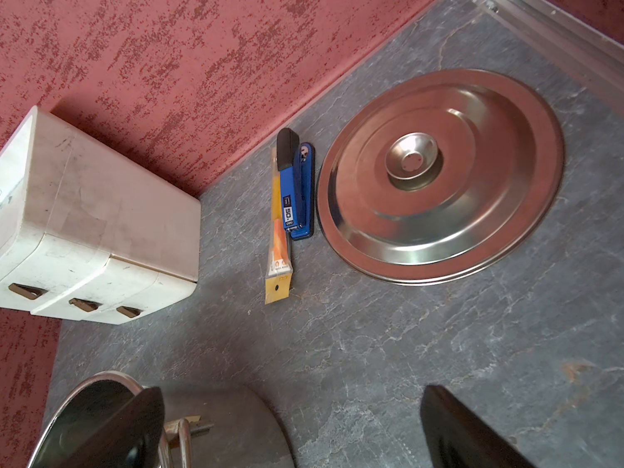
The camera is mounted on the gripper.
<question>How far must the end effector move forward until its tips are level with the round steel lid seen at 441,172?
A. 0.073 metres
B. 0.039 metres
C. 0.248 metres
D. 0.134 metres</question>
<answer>C</answer>
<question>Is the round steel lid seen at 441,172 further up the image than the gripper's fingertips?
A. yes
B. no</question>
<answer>A</answer>
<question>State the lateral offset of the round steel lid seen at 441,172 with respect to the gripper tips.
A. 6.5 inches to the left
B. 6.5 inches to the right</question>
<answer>B</answer>
